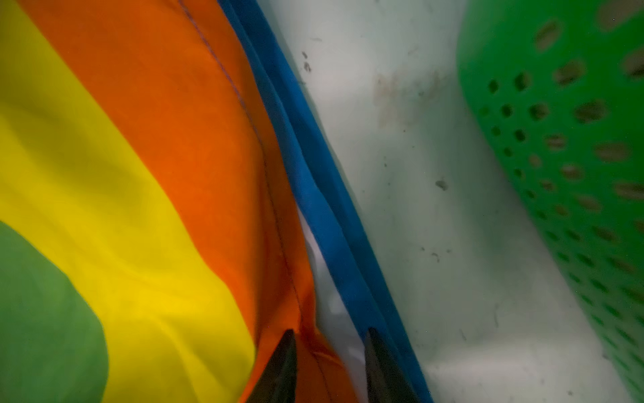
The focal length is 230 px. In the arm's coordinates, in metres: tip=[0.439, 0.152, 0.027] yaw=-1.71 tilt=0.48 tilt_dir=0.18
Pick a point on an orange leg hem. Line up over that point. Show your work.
Orange leg hem: pixel (307, 349)
Where the gripper would land: (327, 325)
Gap right in the image ≈ -0.008 m
Gap up in the image ≈ -0.007 m
Image right, in the arm's axes = (cos(yaw), sin(yaw)) = (cos(-1.71), sin(-1.71)) = (-0.139, -0.990)
Image up, in the arm's axes = (-sin(yaw), cos(yaw)) = (0.990, -0.139)
Move = gap right × image right + gap up × image up = -0.008 × (-0.139, -0.990) + (-0.007) × (0.990, -0.139) = (-0.006, 0.009) m
Target = tip + move = (0.439, 0.152) + (-0.006, 0.009) = (0.433, 0.161) m
Length of the move = √((-0.006)² + 0.009²) = 0.011 m
Lined up before moving (within 0.02 m)? 0.011 < 0.02, so yes
